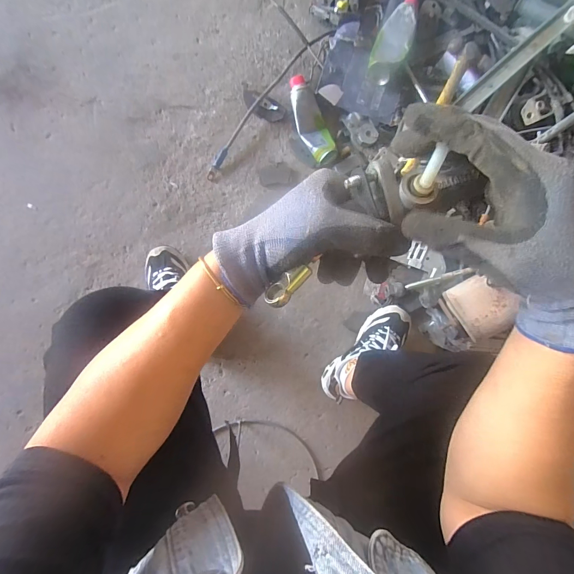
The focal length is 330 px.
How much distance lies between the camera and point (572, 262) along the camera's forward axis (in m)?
0.192

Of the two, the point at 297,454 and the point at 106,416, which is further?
the point at 297,454

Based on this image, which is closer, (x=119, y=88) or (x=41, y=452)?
(x=41, y=452)

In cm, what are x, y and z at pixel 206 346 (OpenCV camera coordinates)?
(-6.2, 4.6, 25.5)

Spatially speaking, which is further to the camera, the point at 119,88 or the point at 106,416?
the point at 119,88

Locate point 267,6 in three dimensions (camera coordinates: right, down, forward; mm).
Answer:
(-46, -667, 791)

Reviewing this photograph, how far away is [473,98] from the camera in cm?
73.1

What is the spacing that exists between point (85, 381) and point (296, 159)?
69.8cm

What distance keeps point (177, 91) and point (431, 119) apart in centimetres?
76.1

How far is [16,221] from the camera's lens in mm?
745

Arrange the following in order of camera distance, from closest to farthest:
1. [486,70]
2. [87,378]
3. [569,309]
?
[569,309], [87,378], [486,70]

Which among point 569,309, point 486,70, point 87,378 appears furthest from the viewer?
point 486,70

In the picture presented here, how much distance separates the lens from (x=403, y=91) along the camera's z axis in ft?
2.465

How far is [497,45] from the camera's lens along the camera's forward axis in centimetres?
76.8

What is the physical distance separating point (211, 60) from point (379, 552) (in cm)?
93.7

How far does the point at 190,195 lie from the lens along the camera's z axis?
786 millimetres

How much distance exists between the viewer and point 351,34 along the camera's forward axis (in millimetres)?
734

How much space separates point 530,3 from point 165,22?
0.822 metres

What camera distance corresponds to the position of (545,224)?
0.191m

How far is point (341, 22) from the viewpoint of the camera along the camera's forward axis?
2.480 feet

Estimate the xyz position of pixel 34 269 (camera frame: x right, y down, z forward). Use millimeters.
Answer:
(-564, -38, 743)

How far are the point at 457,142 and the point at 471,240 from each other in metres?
0.060

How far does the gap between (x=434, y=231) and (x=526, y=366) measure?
13.9 cm
